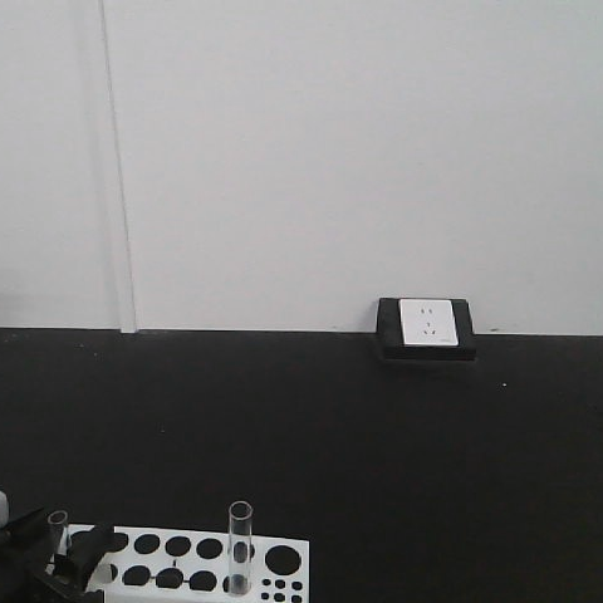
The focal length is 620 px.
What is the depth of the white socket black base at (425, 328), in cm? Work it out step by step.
Actual size ≈ 10.4 cm
Opposite edges: (425, 298), (425, 359)
Size in pixels = 359 - 298 = 61 px
Depth = focal length × actual size / size in pixels = 620 × 10.4 / 61 = 105.7 cm
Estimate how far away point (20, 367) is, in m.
0.998
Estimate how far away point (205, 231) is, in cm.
101.4
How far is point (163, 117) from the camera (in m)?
0.939
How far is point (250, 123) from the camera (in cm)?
93.8
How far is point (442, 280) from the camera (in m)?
1.035
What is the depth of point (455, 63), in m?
0.901
